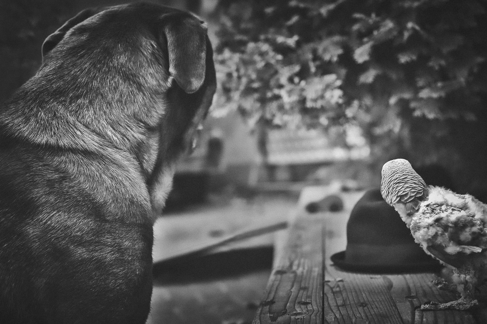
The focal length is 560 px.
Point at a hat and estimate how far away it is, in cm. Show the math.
Location: (380, 240)
Edge pixels: (350, 218), (435, 271)
Apparent size = √((435 − 350)² + (271 − 218)²) = 100 px
Physical size ≈ 17.5 cm
Depth = focal length × physical size / apparent size = 560 × 17.5 / 100 = 98.0 cm
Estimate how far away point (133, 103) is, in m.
0.914
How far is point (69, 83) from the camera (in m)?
0.895
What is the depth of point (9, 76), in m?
1.107
